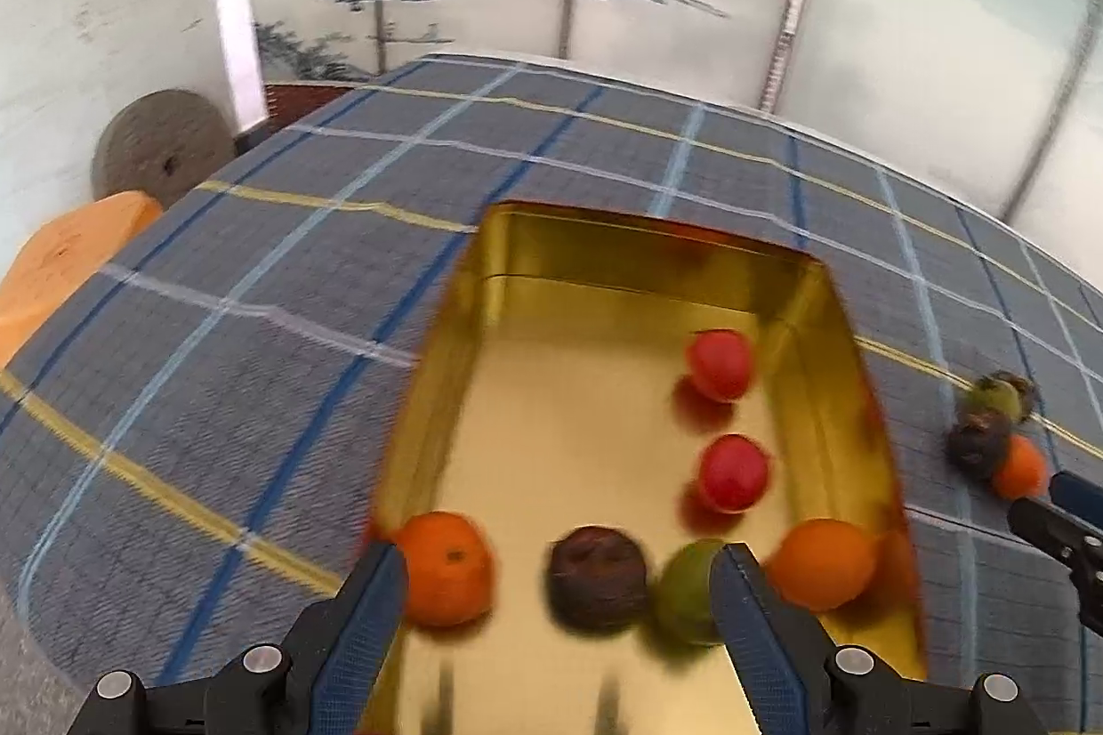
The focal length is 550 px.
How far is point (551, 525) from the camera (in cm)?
20.5
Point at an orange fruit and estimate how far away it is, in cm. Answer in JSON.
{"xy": [446, 552], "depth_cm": 16.2}
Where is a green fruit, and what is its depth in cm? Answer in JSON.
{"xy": [684, 588], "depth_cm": 16.4}
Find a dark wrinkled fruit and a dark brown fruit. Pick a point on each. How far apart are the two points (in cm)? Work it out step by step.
Dark wrinkled fruit: pixel (976, 443), depth ≈ 21.8 cm
Dark brown fruit: pixel (595, 576), depth ≈ 17.0 cm
Gap in the image plane ≈ 20.5 cm
Depth gap = 21.8 − 17.0 = 4.8 cm
Straight-line distance = √(gap in the image plane² + depth gap²) = √(20.5² + 4.8²) = 21.1 cm
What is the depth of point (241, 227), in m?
0.312
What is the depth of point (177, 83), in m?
1.080
